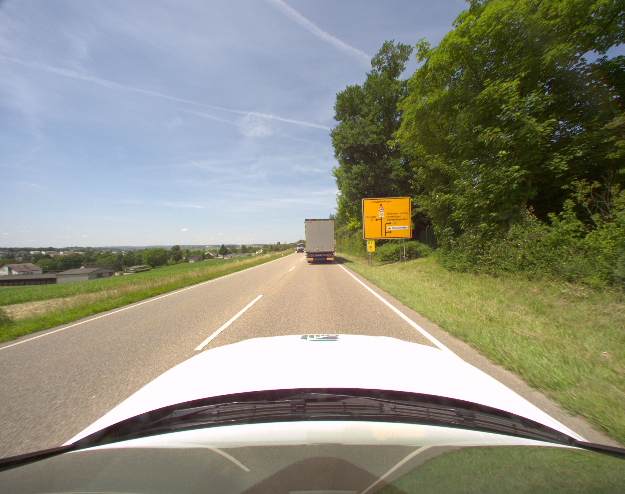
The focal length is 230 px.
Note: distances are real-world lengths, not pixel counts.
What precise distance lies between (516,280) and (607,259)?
2208 millimetres

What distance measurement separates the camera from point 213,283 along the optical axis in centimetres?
1124

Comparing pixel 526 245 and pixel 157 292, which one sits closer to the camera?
pixel 526 245

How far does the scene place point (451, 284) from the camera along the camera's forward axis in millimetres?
8606

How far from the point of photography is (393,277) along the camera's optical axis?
34.0ft

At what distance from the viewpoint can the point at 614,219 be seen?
5458mm

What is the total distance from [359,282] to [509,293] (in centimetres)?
505

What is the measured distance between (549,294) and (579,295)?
0.51m

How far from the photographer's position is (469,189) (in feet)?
29.6

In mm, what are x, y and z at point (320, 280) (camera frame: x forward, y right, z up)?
(10872, 151, -1593)

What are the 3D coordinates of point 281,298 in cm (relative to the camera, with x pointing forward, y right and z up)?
(714, -110, -158)

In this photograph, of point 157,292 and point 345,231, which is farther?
point 345,231

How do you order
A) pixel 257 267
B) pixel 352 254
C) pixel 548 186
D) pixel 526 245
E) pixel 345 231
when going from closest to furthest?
pixel 526 245 → pixel 548 186 → pixel 257 267 → pixel 352 254 → pixel 345 231

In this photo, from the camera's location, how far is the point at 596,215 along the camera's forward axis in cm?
605

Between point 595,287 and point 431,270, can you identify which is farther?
point 431,270

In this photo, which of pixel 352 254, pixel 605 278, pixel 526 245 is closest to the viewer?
pixel 605 278

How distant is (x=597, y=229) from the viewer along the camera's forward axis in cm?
603

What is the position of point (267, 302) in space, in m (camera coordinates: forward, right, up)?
(6.65, -1.42, -1.59)

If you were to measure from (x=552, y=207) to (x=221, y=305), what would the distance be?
14.9 m

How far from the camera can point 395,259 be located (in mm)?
19067

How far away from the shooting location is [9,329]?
4.97m

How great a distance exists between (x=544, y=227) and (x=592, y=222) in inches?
70.9

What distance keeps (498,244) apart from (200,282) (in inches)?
525
